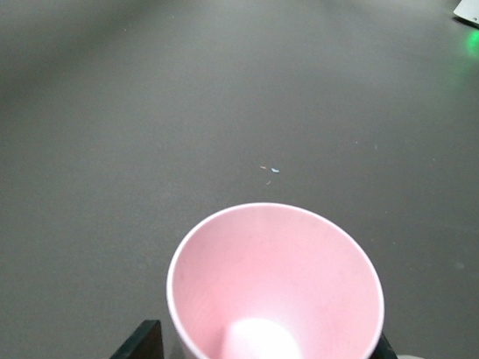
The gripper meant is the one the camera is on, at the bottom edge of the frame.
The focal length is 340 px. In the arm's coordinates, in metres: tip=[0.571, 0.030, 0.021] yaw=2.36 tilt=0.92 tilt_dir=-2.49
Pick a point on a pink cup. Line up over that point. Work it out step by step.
Pink cup: pixel (276, 302)
Going straight down, the gripper lands at: (260, 347)
Offset right in the picture ~ 0.006 m
Offset up in the picture ~ 0.016 m
Picture right, in the arm's axes = (cos(yaw), sin(yaw)) = (cos(2.36), sin(2.36)) = (-0.710, 0.704)
Picture up, in the arm's axes = (-sin(yaw), cos(yaw)) = (-0.704, -0.710)
Move = offset right * picture right + offset up * picture up = 0.006 * (-0.710, 0.704) + 0.016 * (-0.704, -0.710) = (-0.016, -0.007) m
Goal = tip + move = (0.571, 0.030) + (-0.016, -0.007) = (0.555, 0.023) m
Length of the move = sqrt((-0.016)**2 + (-0.007)**2) = 0.017 m
Lined up before moving (within 0.02 m)? 0.017 < 0.02, so yes
